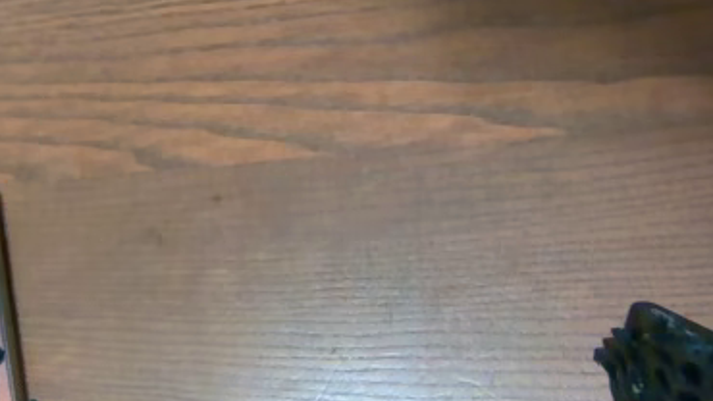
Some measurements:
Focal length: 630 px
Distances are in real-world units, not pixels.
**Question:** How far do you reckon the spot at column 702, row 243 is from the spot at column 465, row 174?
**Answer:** The spot at column 702, row 243 and the spot at column 465, row 174 are 9.4 cm apart.

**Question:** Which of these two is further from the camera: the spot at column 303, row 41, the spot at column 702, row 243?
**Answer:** Of the spot at column 303, row 41 and the spot at column 702, row 243, the one sitting further away is the spot at column 303, row 41.

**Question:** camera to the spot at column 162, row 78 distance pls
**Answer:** The distance between the lens and the spot at column 162, row 78 is 31.9 cm.

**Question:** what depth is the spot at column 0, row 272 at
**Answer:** The camera sees the spot at column 0, row 272 at a depth of 32.8 cm.

